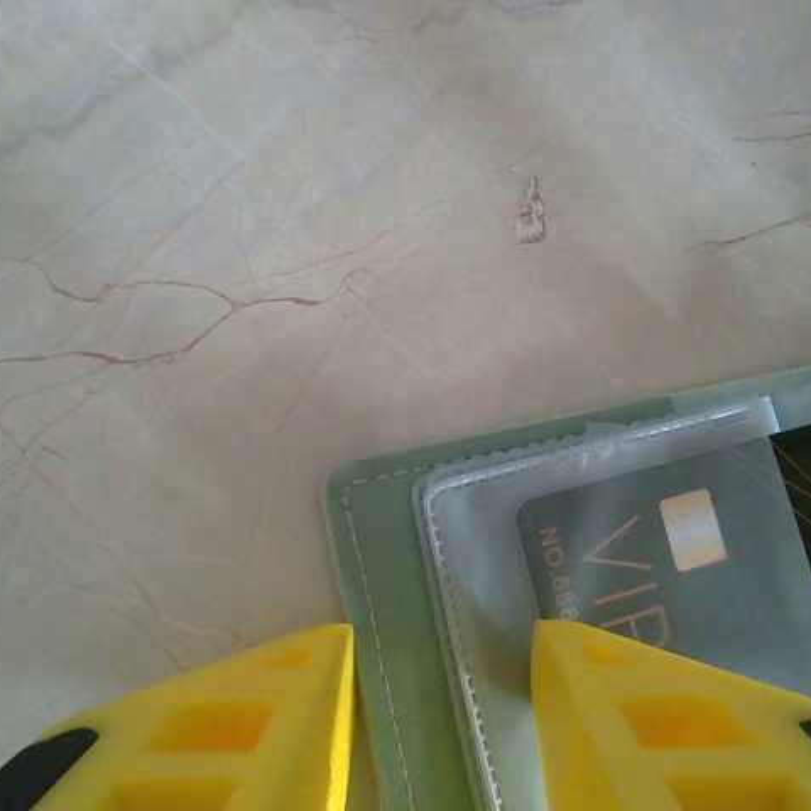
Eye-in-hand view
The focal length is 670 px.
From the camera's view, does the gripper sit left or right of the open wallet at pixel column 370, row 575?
right
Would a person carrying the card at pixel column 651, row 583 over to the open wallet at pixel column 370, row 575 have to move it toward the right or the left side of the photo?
left
